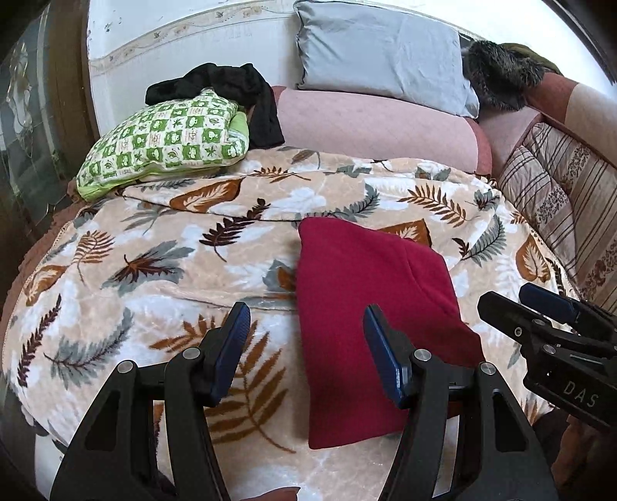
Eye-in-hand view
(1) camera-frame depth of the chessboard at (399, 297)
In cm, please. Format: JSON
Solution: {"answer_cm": null}
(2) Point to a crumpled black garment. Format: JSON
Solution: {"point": [231, 96]}
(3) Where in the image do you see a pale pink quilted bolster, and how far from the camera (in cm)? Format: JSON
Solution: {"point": [378, 123], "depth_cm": 56.5}
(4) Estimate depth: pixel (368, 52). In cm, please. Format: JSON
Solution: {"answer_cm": 52.7}
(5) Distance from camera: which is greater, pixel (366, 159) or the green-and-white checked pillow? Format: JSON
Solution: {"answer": "pixel (366, 159)"}
